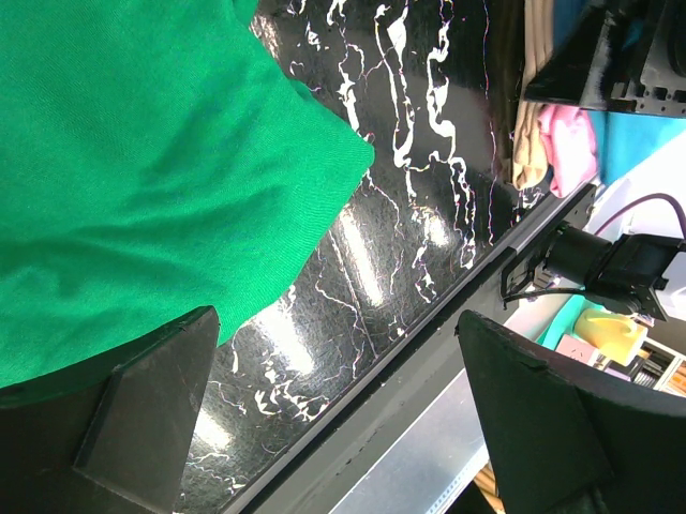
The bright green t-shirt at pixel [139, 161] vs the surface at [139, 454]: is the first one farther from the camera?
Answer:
yes
